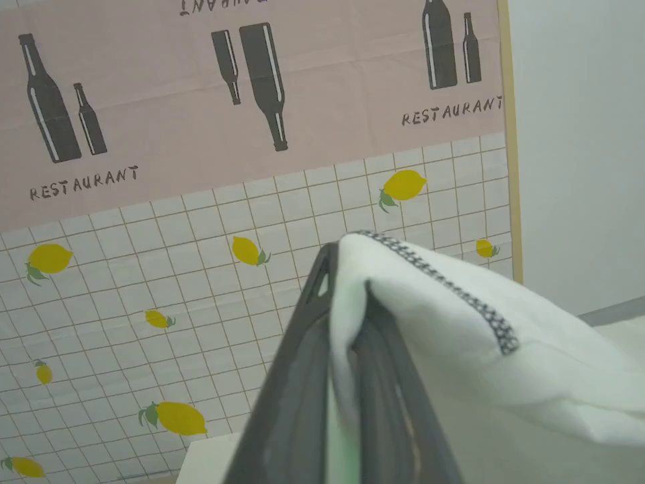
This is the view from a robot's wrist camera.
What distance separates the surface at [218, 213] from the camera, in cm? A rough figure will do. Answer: Approximately 54 centimetres.
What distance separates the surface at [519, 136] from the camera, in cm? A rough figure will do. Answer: Approximately 71 centimetres.
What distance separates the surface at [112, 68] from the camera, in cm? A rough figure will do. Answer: Approximately 46 centimetres.
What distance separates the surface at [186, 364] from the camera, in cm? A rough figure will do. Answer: Approximately 61 centimetres.
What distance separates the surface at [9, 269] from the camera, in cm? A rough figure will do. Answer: Approximately 53 centimetres.
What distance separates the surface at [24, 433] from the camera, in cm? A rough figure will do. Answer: Approximately 63 centimetres.
